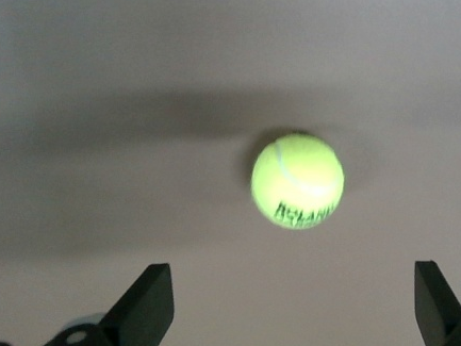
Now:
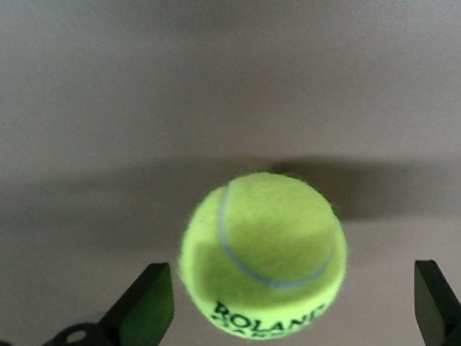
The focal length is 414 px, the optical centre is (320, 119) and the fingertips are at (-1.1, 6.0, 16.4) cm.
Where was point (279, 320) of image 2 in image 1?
[313, 211]
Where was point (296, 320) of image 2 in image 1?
[320, 212]
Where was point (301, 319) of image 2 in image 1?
[323, 212]
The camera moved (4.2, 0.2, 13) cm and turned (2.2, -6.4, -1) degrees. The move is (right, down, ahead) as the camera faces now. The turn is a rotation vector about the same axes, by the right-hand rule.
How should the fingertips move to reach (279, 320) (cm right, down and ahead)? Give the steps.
In image 1: (313, 211)
Lens distortion: small
Without the rotation = (313, 211) rotated by (-2.2, 6.4, 1) degrees = (358, 229)
Parallax in y = 229 − 320 = -91 px
Pixels from centre = 229 − 119 = 110 px
Depth = (focal length × move down − pixels from centre × move ahead) / parallax = (414 × 0.2 − 110 × 13) / (-91) = (82.8 − 1430) / (-91) = -1347.2 / (-91) = 14.8 cm
Right of the camera = (x − centre x) × depth / focal length = (279 − 320) × 14.8 / 414 = -1.5 cm
Down from the camera = (y − centre y) × depth / focal length = (320 − 119) × 14.8 / 414 = 7.2 cm
From the fingertips = (right, down, depth) − fingertips = (-1.5, 7.2, 14.8) − (-1.1, 6.0, 16.4) = (-0.4, 1.2, -1.6) cm
If I closed now, would that point be between the fingertips? maybe
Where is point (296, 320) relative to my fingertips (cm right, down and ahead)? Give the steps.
In image 1: (320, 212)
Lens distortion: small
Without the rotation = (320, 212) rotated by (-2.2, 6.4, 1) degrees = (365, 230)
Parallax in y = 230 − 320 = -90 px
Pixels from centre = 230 − 119 = 111 px
Depth = (focal length × move down − pixels from centre × move ahead) / parallax = (414 × 0.2 − 111 × 13) / (-90) = (82.8 − 1443) / (-90) = -1360.2 / (-90) = 15.1 cm
Right of the camera = (x − centre x) × depth / focal length = (296 − 320) × 15.1 / 414 = -0.9 cm
Down from the camera = (y − centre y) × depth / focal length = (320 − 119) × 15.1 / 414 = 7.3 cm
From the fingertips = (right, down, depth) − fingertips = (-0.9, 7.3, 15.1) − (-1.1, 6.0, 16.4) = (0.2, 1.3, -1.3) cm
If I closed now, would that point be between the fingertips? maybe
